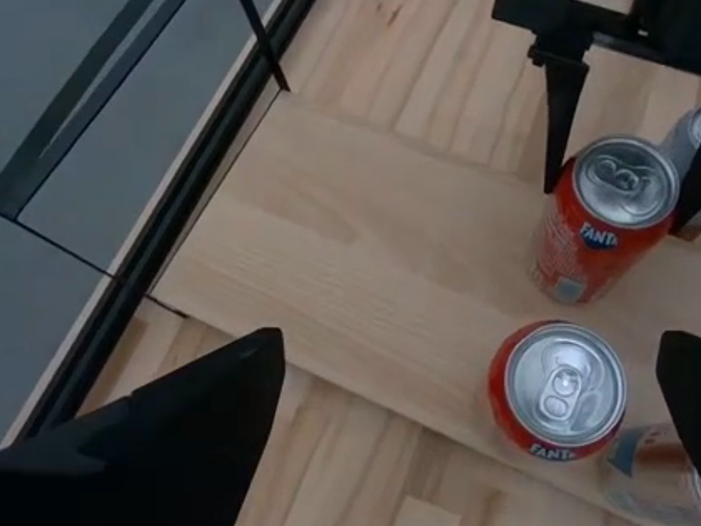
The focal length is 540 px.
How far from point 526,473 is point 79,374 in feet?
1.093

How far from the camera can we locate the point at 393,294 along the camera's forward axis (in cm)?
38.7

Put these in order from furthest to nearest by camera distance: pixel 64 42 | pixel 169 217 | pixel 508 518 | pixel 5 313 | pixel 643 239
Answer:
pixel 64 42
pixel 5 313
pixel 169 217
pixel 508 518
pixel 643 239

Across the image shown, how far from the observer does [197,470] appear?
0.257 feet

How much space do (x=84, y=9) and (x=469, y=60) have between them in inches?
66.52

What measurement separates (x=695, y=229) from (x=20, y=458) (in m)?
0.422

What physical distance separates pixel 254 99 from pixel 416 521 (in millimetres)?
379

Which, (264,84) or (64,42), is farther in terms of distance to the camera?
(64,42)

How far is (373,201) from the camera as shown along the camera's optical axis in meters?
0.418

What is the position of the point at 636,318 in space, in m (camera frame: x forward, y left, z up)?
(0.353, -0.200, -0.039)

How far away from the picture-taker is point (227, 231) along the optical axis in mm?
423

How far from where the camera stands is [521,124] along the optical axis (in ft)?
1.555

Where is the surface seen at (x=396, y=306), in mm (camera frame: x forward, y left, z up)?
(383, -33, -31)

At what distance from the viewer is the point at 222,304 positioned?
401mm

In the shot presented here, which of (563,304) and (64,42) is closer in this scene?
(563,304)

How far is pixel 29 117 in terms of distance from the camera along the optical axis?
1655mm

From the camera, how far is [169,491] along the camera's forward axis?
0.072m

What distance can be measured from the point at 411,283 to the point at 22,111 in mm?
1661

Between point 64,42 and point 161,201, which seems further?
point 64,42

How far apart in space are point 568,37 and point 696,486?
204 mm

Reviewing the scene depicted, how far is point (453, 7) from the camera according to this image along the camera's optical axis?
535 mm

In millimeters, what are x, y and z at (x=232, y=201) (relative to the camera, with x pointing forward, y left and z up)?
(433, 89, 47)

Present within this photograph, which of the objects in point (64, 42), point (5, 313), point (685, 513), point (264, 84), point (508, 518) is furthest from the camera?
point (64, 42)
